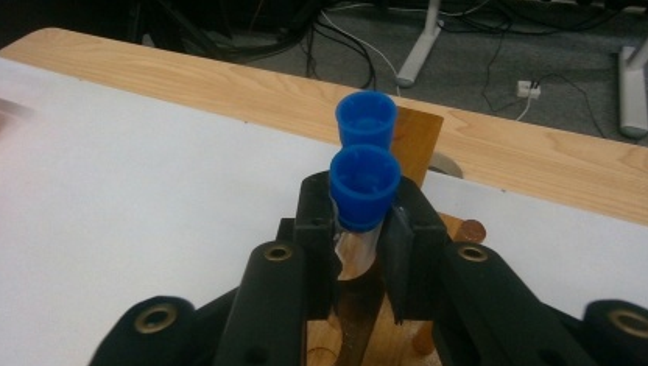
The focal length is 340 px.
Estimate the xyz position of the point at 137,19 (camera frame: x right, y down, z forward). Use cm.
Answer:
(-69.9, -61.4, 125.7)

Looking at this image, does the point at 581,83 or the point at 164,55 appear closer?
the point at 164,55

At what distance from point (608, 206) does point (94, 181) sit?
14.61 inches

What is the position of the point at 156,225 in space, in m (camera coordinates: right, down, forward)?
(-0.111, 0.028, 0.224)

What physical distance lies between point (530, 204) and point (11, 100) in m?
0.457

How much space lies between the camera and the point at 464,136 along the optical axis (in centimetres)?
28.4

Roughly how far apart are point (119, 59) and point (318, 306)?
1.416 ft

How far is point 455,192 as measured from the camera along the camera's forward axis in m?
0.226

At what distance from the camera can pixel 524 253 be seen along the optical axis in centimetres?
19.6

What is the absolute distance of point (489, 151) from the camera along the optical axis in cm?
27.2

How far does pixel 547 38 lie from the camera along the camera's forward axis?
1458 mm

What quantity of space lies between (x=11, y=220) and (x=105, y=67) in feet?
0.735

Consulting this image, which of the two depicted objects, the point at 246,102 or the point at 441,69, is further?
the point at 441,69

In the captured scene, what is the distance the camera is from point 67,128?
29.2 centimetres

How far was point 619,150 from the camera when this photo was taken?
0.265m

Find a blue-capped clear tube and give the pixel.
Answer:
[363, 187]

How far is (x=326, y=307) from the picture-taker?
8.2 centimetres

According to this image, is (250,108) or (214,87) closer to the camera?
(250,108)
